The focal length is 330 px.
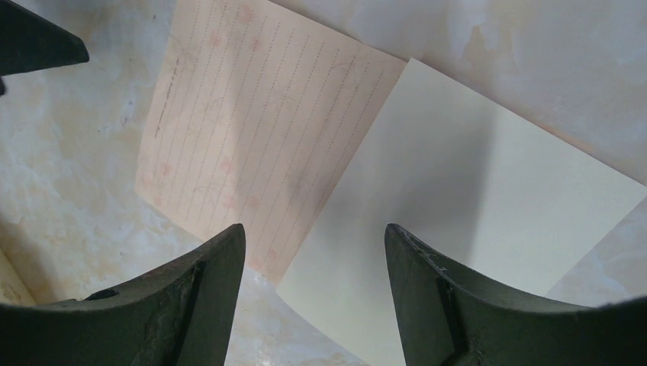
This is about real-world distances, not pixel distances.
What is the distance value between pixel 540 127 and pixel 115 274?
0.941 ft

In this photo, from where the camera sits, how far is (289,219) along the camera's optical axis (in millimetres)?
185

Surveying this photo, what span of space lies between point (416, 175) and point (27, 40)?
0.217 m

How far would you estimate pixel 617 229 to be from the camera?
0.433 ft

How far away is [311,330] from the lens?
19.4 cm

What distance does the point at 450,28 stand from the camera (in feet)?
0.457

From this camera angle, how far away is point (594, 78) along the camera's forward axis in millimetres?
126

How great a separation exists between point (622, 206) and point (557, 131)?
3.9cm

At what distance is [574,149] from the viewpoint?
13.2 centimetres

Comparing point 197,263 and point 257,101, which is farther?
point 257,101

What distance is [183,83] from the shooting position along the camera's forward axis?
193 millimetres

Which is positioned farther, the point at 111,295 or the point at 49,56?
the point at 49,56

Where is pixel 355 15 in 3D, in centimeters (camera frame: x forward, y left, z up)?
(15.2, -1.5, 7.9)

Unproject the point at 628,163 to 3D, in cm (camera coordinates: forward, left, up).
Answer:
(12.7, -11.9, 0.8)

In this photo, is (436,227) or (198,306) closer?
(198,306)

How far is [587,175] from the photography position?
13.2 centimetres

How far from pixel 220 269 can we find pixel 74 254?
22.5cm
